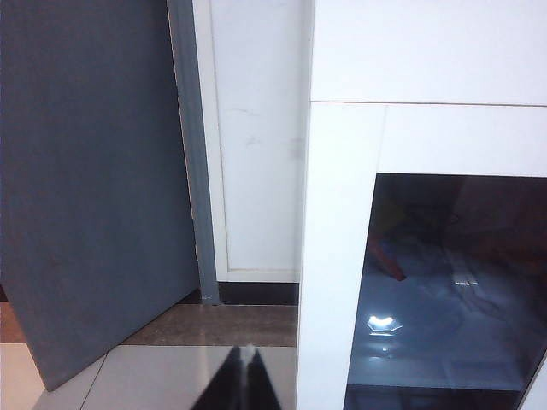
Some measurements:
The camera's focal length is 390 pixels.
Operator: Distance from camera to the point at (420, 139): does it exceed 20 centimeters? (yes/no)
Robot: Yes
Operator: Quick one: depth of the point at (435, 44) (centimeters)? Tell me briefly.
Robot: Estimated at 32.9 centimeters.
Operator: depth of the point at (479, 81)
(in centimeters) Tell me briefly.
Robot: That's 34.2 centimeters.
